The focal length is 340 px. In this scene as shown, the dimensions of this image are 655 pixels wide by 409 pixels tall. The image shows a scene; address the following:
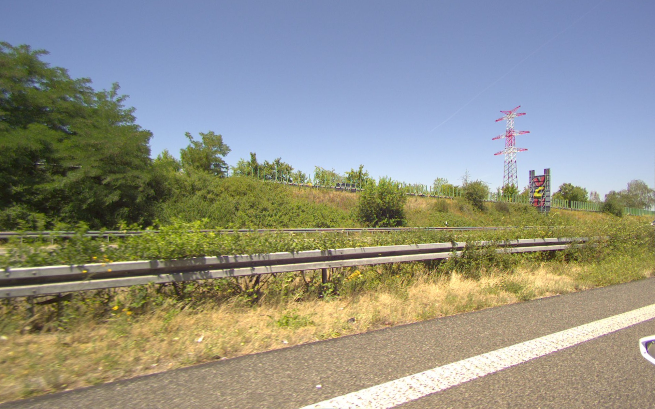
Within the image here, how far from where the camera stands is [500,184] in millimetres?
66571

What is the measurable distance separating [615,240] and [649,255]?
3.11 ft

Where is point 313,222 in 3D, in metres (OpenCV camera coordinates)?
(-1.52, 1.35, 30.67)

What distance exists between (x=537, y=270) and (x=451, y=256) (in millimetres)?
2600

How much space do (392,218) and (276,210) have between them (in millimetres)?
11845

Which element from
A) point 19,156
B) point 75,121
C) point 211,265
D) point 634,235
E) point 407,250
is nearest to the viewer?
point 211,265

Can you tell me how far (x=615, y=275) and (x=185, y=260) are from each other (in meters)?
9.17

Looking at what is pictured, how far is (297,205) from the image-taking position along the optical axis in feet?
105

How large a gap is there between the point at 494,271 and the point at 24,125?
25.5 m

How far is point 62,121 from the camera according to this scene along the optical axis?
890 inches

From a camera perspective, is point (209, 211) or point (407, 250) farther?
point (209, 211)

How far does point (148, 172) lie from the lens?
24012 millimetres

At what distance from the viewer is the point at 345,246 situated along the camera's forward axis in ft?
19.0

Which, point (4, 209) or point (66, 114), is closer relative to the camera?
point (4, 209)

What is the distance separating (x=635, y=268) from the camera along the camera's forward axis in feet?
27.2

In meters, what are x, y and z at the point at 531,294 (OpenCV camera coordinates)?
(3.63, 1.51, 6.04)

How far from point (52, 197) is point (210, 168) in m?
15.2

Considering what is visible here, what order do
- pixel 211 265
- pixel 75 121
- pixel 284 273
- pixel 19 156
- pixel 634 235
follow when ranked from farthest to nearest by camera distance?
1. pixel 75 121
2. pixel 19 156
3. pixel 634 235
4. pixel 284 273
5. pixel 211 265

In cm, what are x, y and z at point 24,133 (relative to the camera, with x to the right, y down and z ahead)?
(-1759, -405, 1932)

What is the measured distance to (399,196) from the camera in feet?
110

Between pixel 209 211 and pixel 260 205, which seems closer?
pixel 209 211

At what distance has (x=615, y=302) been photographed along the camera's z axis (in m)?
5.59

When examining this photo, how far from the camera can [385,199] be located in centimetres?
3252
